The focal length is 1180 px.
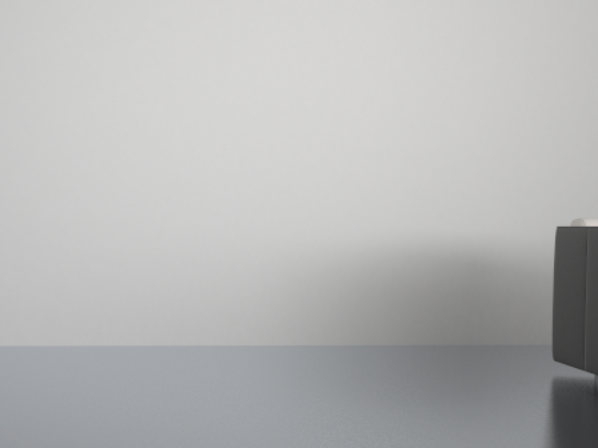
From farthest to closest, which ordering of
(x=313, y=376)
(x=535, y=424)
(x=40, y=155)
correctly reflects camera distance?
(x=40, y=155), (x=313, y=376), (x=535, y=424)

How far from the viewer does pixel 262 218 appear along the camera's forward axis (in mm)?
5977

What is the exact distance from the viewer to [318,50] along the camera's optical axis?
6135mm

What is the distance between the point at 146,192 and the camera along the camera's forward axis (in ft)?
18.5

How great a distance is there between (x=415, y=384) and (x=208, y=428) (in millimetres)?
1503

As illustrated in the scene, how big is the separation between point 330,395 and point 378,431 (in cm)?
73

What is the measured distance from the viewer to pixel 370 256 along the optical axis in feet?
20.7

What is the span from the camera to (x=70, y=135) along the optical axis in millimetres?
5430

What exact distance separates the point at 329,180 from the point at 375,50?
2.50 ft

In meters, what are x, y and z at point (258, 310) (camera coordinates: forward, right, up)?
(5.97, -0.21, -0.43)

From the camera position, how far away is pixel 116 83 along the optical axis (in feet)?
18.2

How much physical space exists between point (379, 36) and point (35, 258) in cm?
224

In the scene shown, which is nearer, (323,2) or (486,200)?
(323,2)

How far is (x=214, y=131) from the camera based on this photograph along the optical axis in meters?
5.83

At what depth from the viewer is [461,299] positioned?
21.8 feet

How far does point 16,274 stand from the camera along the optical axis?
531 cm

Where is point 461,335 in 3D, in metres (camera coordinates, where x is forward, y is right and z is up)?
(6.64, 0.88, -0.61)

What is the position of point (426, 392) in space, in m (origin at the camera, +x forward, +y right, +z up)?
(4.51, 0.47, -0.63)

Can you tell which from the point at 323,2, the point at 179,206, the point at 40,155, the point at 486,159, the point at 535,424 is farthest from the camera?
the point at 486,159

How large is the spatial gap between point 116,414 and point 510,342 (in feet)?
12.1

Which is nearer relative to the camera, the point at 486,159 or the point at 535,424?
the point at 535,424

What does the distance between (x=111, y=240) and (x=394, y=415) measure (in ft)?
6.93

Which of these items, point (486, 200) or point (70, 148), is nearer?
point (70, 148)
